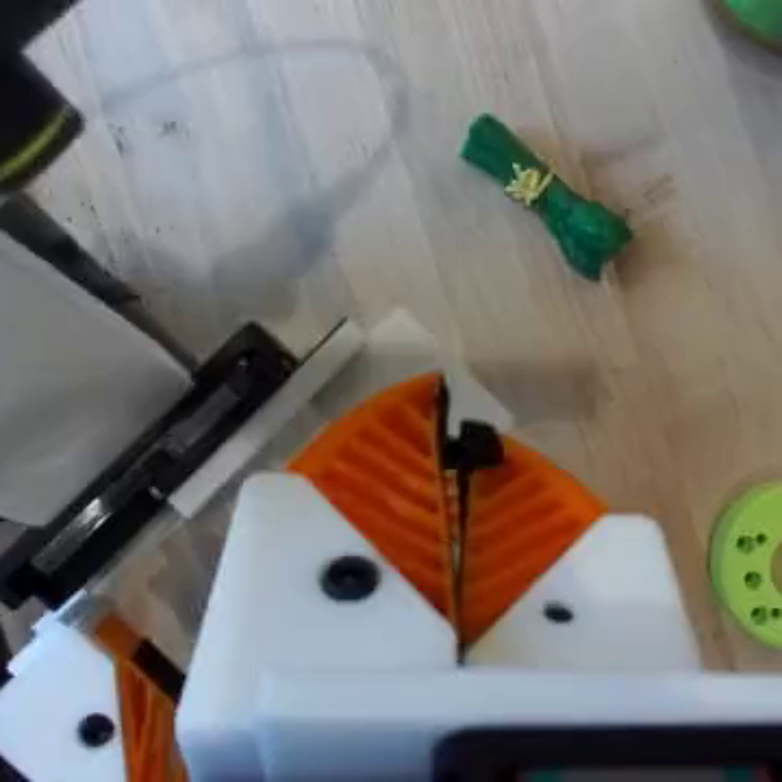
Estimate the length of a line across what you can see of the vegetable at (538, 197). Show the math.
True size: about 9.6 cm
Edges: (465, 139), (615, 257)
Size in the image = sqrt((615 - 465)^2 + (257 - 139)^2) = 191 px
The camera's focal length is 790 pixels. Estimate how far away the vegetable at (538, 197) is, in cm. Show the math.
Depth = focal length * true size / size in the image = 790 * 9.6 / 191 = 39.7 cm
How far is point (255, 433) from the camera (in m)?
0.221
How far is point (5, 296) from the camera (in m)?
0.157
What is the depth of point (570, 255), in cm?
41.2
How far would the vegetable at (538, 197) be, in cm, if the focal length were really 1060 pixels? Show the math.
Depth = focal length * true size / size in the image = 1060 * 9.6 / 191 = 53.3 cm
